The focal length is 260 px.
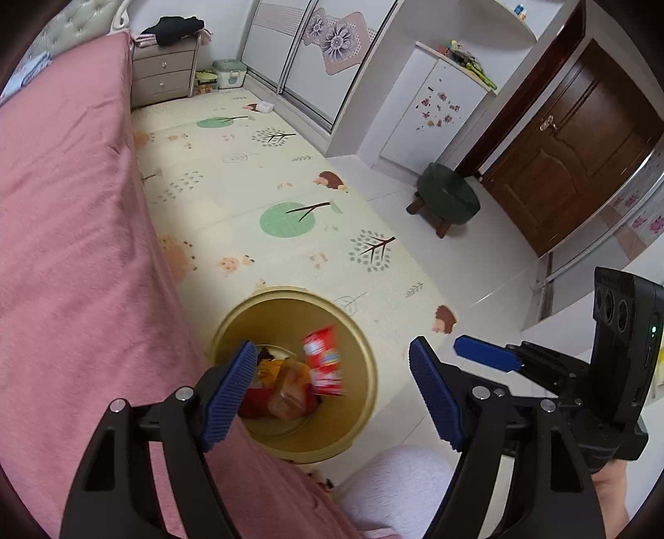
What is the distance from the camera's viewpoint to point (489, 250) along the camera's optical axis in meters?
1.369

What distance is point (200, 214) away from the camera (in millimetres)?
748

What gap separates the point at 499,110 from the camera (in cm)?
97.6

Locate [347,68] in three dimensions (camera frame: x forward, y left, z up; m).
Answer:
(0.863, -0.068, 0.943)

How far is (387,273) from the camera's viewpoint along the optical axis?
921 millimetres

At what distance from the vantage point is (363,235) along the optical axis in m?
0.972

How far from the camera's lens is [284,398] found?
52.1 centimetres

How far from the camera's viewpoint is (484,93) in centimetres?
77.6

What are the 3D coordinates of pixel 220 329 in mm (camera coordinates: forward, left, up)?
(352, 170, -79)

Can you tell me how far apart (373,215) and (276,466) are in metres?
1.006

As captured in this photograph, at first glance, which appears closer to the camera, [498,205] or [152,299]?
[152,299]

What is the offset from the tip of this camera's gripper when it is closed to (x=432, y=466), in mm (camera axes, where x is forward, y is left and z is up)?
(77, -110, -174)

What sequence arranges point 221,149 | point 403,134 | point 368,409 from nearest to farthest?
point 368,409
point 221,149
point 403,134

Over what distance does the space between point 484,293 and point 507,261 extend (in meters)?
0.548

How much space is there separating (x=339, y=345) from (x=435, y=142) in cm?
110.6

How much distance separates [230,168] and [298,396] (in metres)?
0.861

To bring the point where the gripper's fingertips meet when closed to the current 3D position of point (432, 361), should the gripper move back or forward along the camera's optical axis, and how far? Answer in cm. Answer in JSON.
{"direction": "back", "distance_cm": 3.8}

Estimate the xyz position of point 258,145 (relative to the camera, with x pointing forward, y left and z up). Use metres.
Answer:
(1.037, 0.344, 0.610)

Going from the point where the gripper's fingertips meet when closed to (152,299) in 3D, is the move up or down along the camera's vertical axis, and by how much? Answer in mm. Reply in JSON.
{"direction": "up", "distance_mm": 19}

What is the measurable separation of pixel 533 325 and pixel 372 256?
1.054 metres

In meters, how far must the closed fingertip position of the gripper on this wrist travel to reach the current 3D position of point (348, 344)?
0.353

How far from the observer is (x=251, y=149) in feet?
3.292

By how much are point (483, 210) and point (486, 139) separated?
0.611m

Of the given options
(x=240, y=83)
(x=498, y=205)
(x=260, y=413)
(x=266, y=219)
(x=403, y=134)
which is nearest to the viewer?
(x=260, y=413)

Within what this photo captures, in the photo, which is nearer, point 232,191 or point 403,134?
point 232,191

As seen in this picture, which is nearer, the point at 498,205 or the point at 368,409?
the point at 368,409

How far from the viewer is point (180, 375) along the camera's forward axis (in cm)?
12.2
